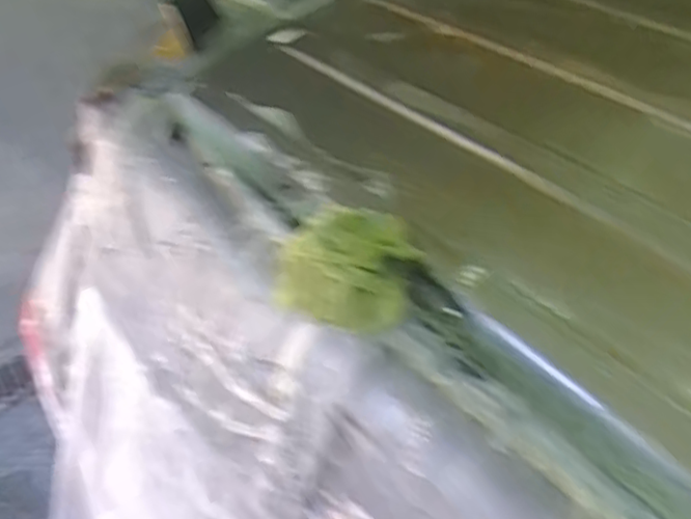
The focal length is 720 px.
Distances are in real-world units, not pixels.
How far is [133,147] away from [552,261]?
1.717 feet

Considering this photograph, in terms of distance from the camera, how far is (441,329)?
569 mm

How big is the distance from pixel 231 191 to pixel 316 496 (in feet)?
1.066

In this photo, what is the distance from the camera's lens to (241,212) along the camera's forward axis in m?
0.722

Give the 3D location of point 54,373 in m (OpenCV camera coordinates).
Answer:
(-0.462, 0.180, 1.140)

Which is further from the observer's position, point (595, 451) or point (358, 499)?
point (358, 499)

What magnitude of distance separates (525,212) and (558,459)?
30.0 centimetres

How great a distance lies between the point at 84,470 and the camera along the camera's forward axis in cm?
105.1

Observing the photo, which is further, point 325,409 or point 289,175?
point 289,175

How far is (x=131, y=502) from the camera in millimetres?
958

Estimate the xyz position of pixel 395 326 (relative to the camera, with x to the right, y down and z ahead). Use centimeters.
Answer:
(4.1, 5.4, 57.6)

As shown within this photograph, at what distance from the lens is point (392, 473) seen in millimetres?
536

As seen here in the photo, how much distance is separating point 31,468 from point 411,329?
211.9 centimetres

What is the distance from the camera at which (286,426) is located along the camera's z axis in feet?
2.088

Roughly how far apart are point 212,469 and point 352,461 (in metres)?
0.255

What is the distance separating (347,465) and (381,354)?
0.096 meters

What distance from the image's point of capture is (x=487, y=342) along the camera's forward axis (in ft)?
1.813

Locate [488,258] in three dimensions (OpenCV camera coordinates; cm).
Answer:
(13.9, 0.0, 69.6)

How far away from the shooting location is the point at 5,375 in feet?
8.543

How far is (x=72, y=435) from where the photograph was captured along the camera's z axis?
105.8cm

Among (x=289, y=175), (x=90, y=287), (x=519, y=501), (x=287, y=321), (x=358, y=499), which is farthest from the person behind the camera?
(x=90, y=287)

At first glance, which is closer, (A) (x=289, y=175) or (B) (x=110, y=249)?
(A) (x=289, y=175)

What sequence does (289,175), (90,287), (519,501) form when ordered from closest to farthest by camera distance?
(519,501)
(289,175)
(90,287)
